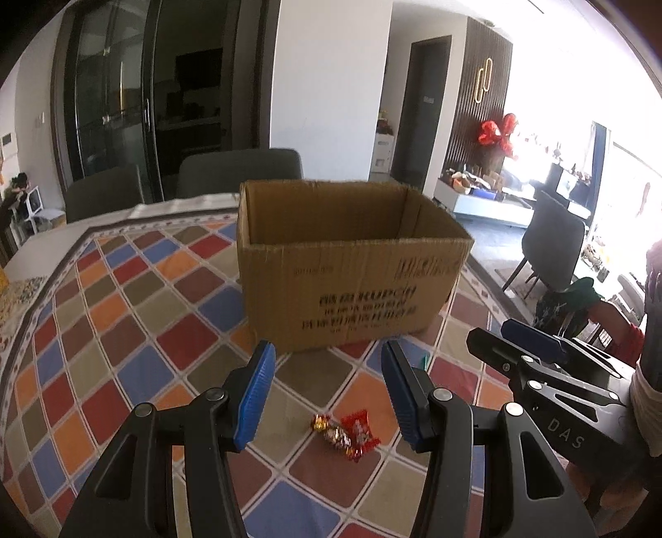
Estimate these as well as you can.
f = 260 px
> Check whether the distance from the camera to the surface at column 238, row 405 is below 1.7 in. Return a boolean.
False
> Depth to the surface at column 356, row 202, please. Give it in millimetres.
330 mm
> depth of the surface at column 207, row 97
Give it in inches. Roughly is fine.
93 in
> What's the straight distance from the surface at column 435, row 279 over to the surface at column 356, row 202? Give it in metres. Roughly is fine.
0.15 m
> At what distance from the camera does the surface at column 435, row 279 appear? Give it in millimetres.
253 mm
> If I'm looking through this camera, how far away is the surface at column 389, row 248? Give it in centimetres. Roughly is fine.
21 cm
